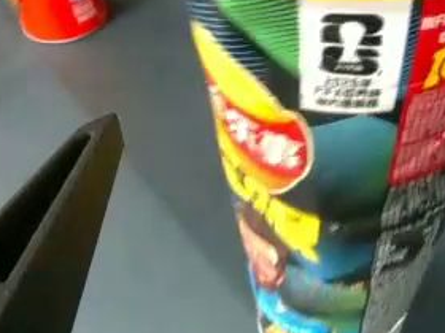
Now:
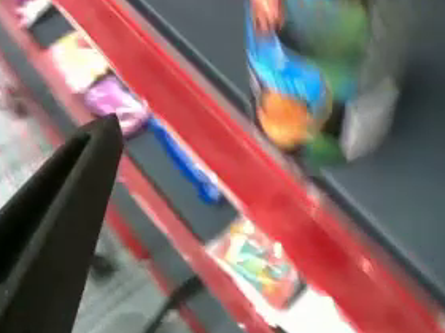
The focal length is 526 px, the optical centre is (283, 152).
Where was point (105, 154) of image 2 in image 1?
on the gripper
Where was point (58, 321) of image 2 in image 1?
on the gripper
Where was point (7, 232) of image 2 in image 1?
on the gripper
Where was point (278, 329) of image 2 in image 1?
out of view
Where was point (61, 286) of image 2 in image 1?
on the gripper
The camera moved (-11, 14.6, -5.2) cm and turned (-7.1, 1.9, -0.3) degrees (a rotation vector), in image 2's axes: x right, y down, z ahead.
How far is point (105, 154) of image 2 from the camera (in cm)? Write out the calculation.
Match in image 1: it moves with the camera, so can't triangulate
Estimated depth ~ 11.1 cm
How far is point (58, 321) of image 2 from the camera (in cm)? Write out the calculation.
Match in image 1: it moves with the camera, so can't triangulate
Estimated depth ~ 8.8 cm
